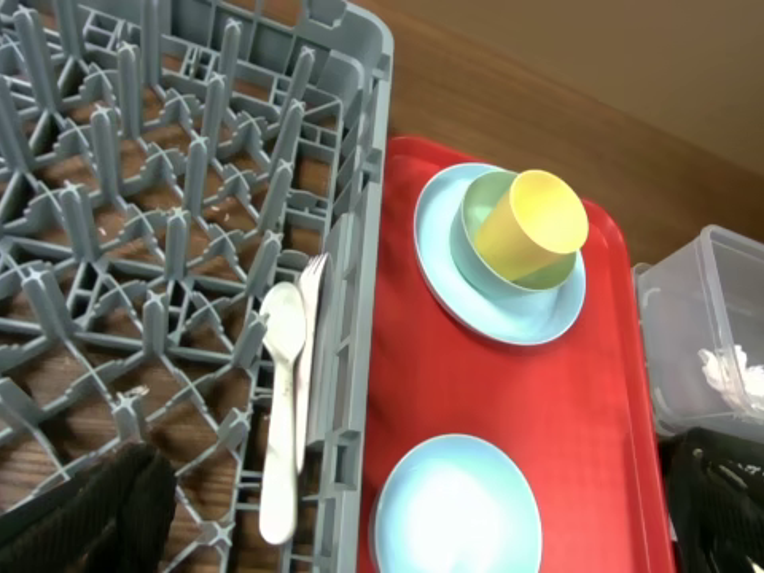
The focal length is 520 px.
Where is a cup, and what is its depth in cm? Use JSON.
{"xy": [532, 233], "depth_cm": 39.6}
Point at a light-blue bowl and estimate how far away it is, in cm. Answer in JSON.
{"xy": [457, 518], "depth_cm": 36.2}
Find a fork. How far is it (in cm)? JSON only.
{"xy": [309, 284], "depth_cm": 35.8}
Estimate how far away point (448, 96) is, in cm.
55.7
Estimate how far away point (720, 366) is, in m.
0.434
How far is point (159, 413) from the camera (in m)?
0.313
